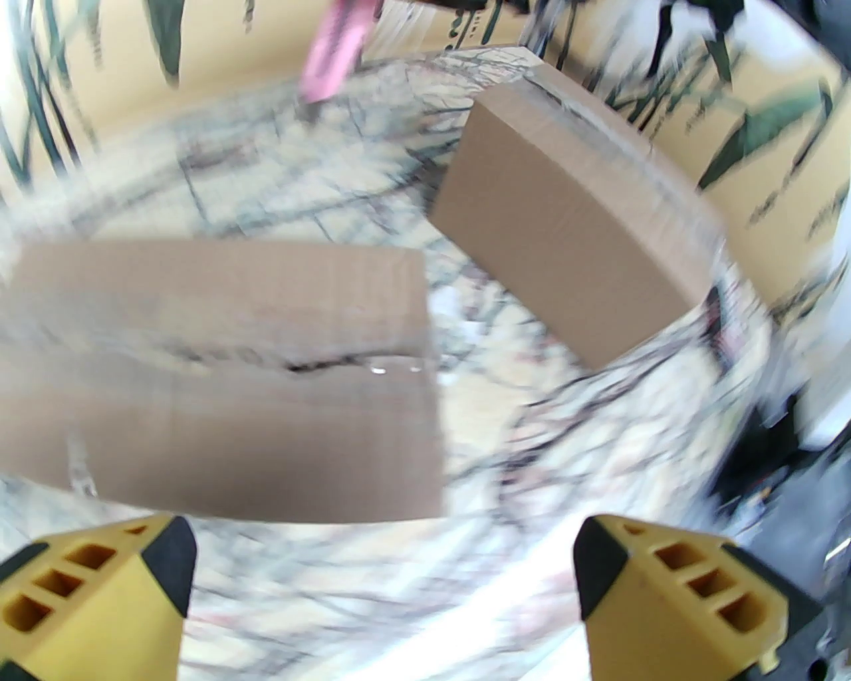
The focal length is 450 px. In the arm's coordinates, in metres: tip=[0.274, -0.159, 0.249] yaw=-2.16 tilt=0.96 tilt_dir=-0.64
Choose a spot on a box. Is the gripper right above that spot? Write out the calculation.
Box: at (231, 379)
Spot straight below the gripper: (337, 537)
Gap right in the image ~ -0.049 m
Gap up in the image ~ 0.061 m
Image right, in the arm's axes = (cos(yaw), sin(yaw)) = (cos(-2.16), sin(-2.16)) = (-0.556, -0.831)
Image up, in the arm's axes = (-sin(yaw), cos(yaw)) = (0.831, -0.556)
Move = gap right * image right + gap up * image up = -0.049 * (-0.556, -0.831) + 0.061 * (0.831, -0.556) = (0.078, 0.007) m
Target = tip + move = (0.274, -0.159) + (0.078, 0.007) = (0.352, -0.152) m
Distance to move = sqrt(0.078**2 + 0.007**2) = 0.078 m
Lined up (within 0.02 m)? 0.078 >= 0.02, so no
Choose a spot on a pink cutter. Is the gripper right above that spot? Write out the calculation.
Pink cutter: at (350, 20)
Spot straight below the gripper: (337, 537)
Gap right in the image ~ -0.011 m (as if seen from straight overhead; perspective puts the point's pixel right of the landing spot)
Gap up in the image ~ 0.227 m
Image right, in the arm's axes = (cos(yaw), sin(yaw)) = (cos(-2.16), sin(-2.16)) = (-0.556, -0.831)
Image up, in the arm's axes = (-sin(yaw), cos(yaw)) = (0.831, -0.556)
Move = gap right * image right + gap up * image up = -0.011 * (-0.556, -0.831) + 0.227 * (0.831, -0.556) = (0.195, -0.117) m
Target = tip + move = (0.274, -0.159) + (0.195, -0.117) = (0.469, -0.276) m
Distance to move = sqrt(0.195**2 + (-0.117)**2) = 0.227 m
Lined up (within 0.02 m)? 0.227 >= 0.02, so no
